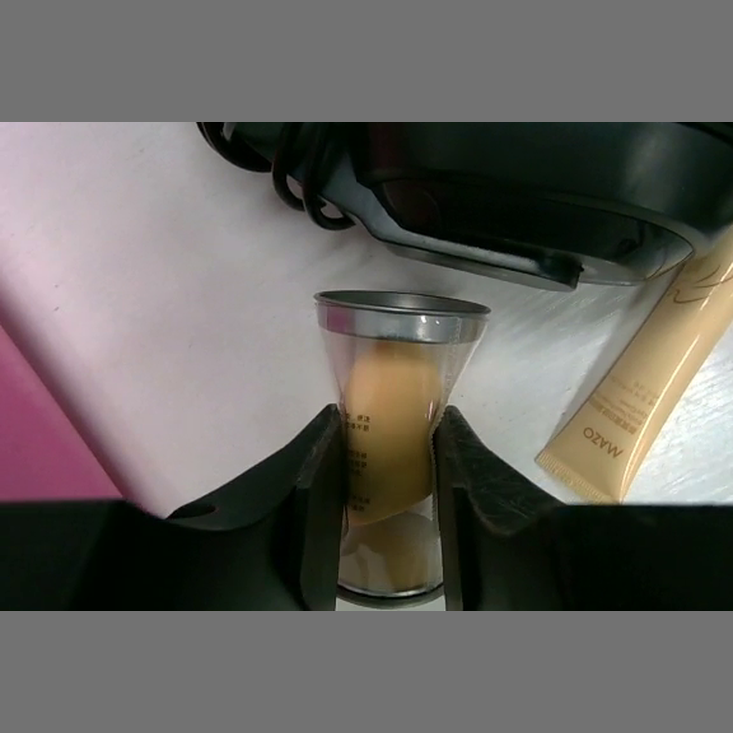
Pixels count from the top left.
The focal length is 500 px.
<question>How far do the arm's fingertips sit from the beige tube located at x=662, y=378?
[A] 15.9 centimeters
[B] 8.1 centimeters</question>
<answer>B</answer>
